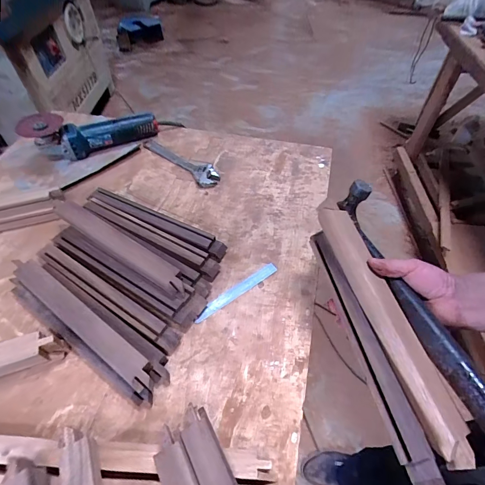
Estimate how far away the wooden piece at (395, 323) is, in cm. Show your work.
Edges: (337, 210), (470, 468)
Actual size across the line of sight ≈ 34.6 cm
Size in the image = √((470 − 337)² + (468 − 210)²) = 290 px
Focal length ≈ 320 px
Depth = focal length × actual size / size in the image = 320 × 34.6 / 290 = 38.2 cm
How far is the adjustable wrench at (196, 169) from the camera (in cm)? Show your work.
Edges: (150, 139), (215, 185)
Actual size across the line of sight ≈ 18.8 cm
Size in the image = √((215 − 150)² + (185 − 139)²) = 80 px
Depth = focal length × actual size / size in the image = 320 × 18.8 / 80 = 75.2 cm
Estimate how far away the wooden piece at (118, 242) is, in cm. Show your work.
Edges: (54, 202), (184, 288)
Actual size across the line of sight ≈ 26.7 cm
Size in the image = √((184 − 54)² + (288 − 202)²) = 156 px
Depth = focal length × actual size / size in the image = 320 × 26.7 / 156 = 54.8 cm
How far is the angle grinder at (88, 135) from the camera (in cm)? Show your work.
Edges: (15, 131), (158, 131)
Actual size across the line of sight ≈ 34.1 cm
Size in the image = 158 − 15 = 143 px
Depth = focal length × actual size / size in the image = 320 × 34.1 / 143 = 76.3 cm
